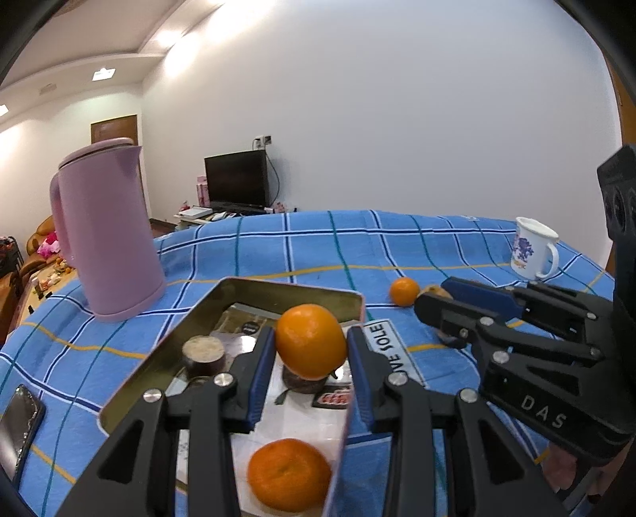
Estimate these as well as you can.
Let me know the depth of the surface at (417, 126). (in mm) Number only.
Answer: 1084
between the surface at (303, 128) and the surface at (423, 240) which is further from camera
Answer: surface at (303, 128)
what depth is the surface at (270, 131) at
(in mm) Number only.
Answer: 1616
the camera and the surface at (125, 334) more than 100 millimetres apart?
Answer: yes
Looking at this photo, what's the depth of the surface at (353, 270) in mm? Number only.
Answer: 338
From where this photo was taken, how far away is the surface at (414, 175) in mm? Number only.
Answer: 1224
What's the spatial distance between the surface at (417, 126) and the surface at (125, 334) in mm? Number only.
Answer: 1480
